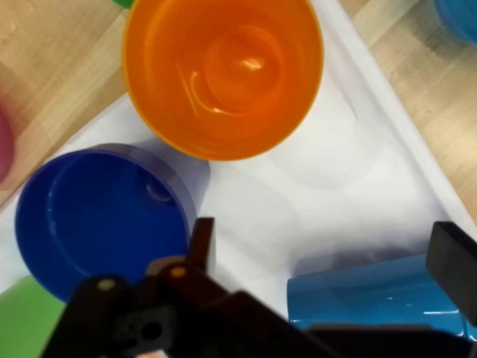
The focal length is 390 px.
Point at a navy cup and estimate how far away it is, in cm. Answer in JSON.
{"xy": [98, 218], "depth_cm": 24.9}
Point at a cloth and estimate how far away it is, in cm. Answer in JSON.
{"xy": [327, 202], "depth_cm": 34.4}
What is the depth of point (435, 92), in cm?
31.5
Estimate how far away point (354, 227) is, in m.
0.348
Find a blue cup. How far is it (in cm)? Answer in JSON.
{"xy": [370, 291], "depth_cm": 30.0}
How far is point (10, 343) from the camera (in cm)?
29.5
